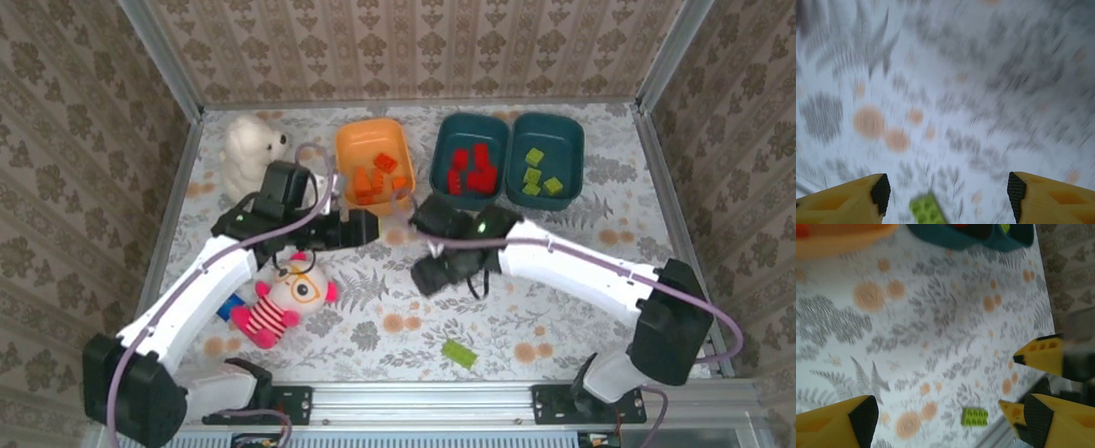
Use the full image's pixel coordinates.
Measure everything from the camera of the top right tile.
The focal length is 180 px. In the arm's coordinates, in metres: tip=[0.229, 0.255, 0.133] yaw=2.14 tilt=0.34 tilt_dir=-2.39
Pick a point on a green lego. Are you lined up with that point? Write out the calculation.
Green lego: pixel (926, 210)
Spot straight below the gripper: (954, 131)
Error right in the image ≈ -0.035 m
Error up in the image ≈ -0.097 m
Image right, in the arm's axes = (cos(yaw), sin(yaw)) = (cos(2.14), sin(2.14)) = (-0.539, 0.842)
Image up, in the arm's axes = (-sin(yaw), cos(yaw)) = (-0.842, -0.539)
Move = error right · image right + error up · image up = -0.035 · (-0.539, 0.842) + (-0.097) · (-0.842, -0.539) = (0.101, 0.023) m
Goal = tip + move = (0.229, 0.255) + (0.101, 0.023) = (0.330, 0.278) m
Length of the move = √(0.101² + 0.023²) = 0.104 m
Lined up (within 0.02 m)? 0.104 ≥ 0.02, so no
